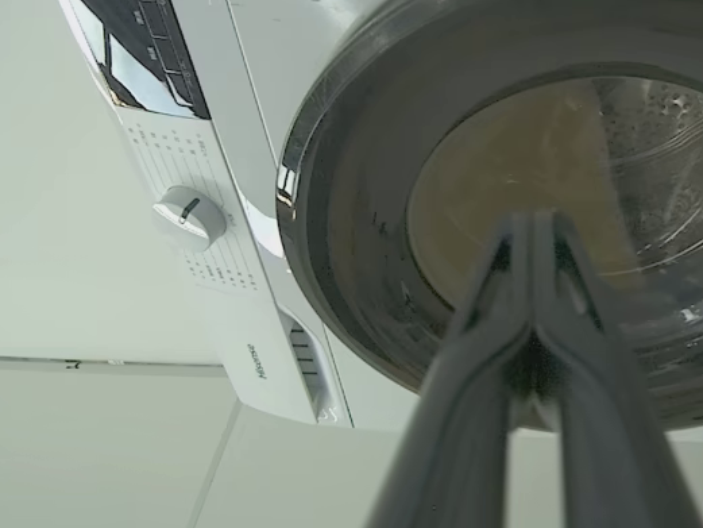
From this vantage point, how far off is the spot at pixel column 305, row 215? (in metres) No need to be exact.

Its depth is about 0.49 m.

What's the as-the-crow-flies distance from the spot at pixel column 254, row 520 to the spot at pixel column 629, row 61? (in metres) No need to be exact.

About 1.19 m.

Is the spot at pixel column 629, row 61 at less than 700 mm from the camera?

Yep

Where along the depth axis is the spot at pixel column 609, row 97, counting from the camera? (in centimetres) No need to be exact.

Roughly 44 cm from the viewpoint.

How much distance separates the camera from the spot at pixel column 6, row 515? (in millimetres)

Its depth is about 1471 mm.

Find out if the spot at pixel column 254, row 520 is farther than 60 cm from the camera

Yep

